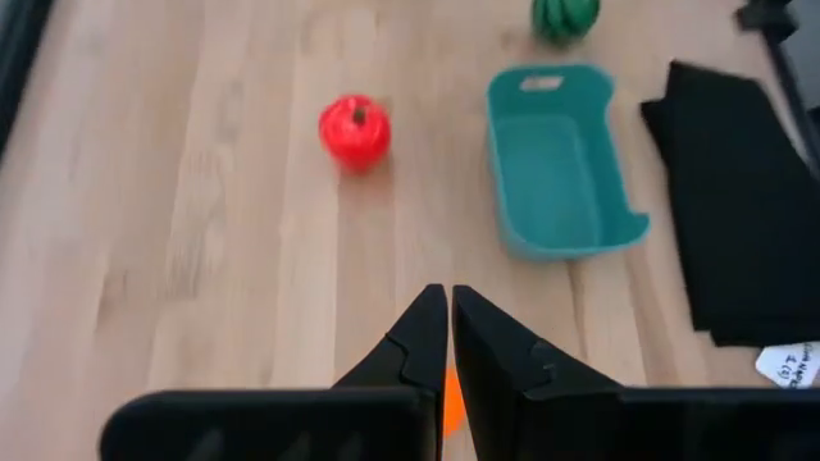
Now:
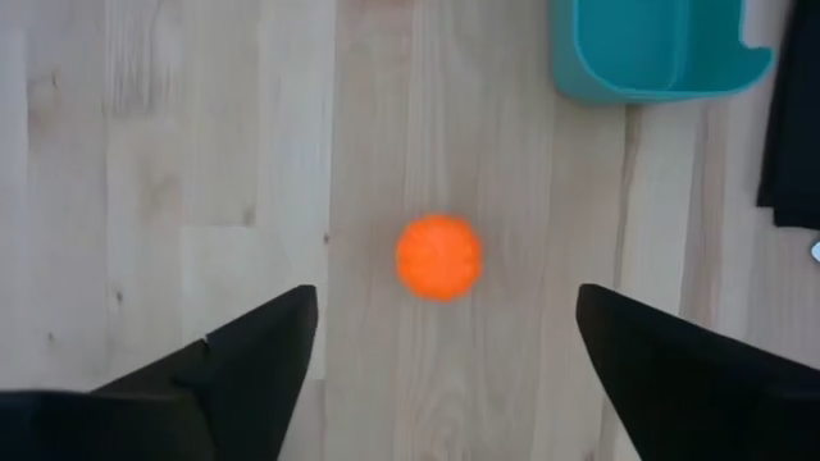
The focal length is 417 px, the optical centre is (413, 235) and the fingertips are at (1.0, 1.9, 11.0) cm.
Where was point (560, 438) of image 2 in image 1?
out of view
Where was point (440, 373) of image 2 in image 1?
out of view
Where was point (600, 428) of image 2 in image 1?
out of view
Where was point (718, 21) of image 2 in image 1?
[610, 195]
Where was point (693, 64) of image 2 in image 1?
[606, 225]
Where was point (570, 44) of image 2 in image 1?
[506, 223]
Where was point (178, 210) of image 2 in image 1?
[208, 371]
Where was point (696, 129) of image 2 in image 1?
[625, 270]
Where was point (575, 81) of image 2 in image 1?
[517, 248]
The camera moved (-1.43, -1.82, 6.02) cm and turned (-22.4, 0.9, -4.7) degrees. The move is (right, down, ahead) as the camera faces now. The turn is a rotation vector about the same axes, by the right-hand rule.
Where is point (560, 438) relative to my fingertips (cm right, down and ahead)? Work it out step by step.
Same point in image 1: out of view, so can't triangulate
Depth ≈ 27.7 cm
Right of the camera ≈ 9.9 cm
Down from the camera ≈ 13.7 cm
Offset = (right, down, depth) − fingertips = (9.9, 13.7, 27.7) − (1.0, 1.9, 11.0) = (8.9, 11.8, 16.7) cm
Would the fingertips close on that exact spot? no
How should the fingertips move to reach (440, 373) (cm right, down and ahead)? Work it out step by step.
Same point in image 1: out of view, so can't triangulate
Depth ≈ 27.0 cm
Right of the camera = (x − centre x) × depth / focal length = (440 − 413) × 27.0 / 417 = 1.7 cm
Down from the camera = (y − centre y) × depth / focal length = (373 − 235) × 27.0 / 417 = 8.9 cm
Offset = (right, down, depth) − fingertips = (1.7, 8.9, 27.0) − (1.0, 1.9, 11.0) = (0.7, 7.0, 16.0) cm
Would the fingertips close on that exact spot? no
